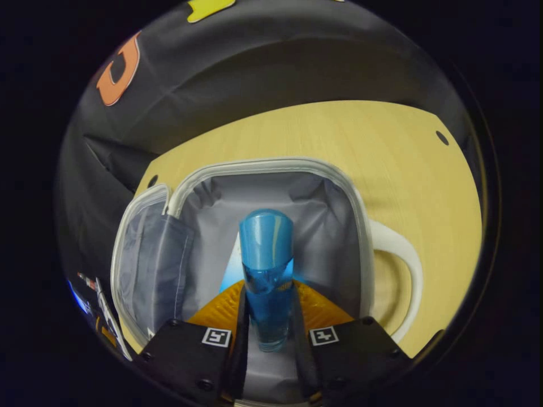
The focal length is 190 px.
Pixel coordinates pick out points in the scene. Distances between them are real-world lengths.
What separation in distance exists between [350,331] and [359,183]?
0.845ft

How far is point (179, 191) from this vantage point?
24.1 cm

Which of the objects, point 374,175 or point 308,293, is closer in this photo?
point 308,293

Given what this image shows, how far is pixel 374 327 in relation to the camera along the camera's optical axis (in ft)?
0.198

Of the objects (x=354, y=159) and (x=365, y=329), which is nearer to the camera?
(x=365, y=329)

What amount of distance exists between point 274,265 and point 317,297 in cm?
4.0

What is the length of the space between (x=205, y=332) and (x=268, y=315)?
0.059 metres

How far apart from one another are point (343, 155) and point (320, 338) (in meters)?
0.319

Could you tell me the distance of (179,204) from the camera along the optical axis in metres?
0.241

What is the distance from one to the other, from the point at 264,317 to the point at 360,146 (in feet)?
1.123

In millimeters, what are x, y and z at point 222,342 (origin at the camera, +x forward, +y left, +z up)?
(57, 21, -69)

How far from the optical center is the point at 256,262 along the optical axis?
10.9cm

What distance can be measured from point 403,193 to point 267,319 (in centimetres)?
27.7

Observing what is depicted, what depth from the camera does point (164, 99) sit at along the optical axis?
0.386 metres

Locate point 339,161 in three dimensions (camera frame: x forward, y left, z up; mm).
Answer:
(305, -118, 85)

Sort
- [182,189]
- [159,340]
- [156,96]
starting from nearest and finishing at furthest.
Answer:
[159,340] < [182,189] < [156,96]

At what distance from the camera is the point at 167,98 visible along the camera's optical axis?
387 mm

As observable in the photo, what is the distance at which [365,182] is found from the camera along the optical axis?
0.271 m

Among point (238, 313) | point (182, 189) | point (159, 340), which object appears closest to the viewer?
point (159, 340)

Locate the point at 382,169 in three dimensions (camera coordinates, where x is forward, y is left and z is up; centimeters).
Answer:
(27.3, -18.9, 7.0)

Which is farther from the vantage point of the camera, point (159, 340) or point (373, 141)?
point (373, 141)

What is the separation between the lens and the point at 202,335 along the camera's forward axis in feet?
0.197

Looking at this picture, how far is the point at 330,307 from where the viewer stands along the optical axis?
0.093 metres
